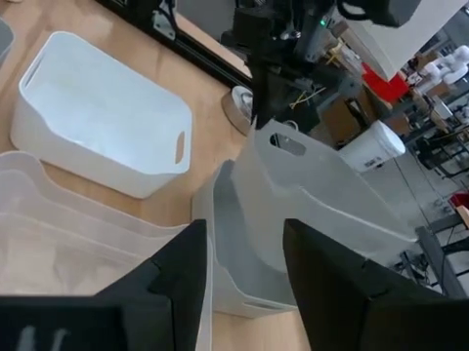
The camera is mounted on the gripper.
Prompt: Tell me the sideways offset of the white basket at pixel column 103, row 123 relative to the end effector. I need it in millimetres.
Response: About 163 mm left.

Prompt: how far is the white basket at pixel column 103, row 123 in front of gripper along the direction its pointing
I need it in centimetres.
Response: 33.3 cm.

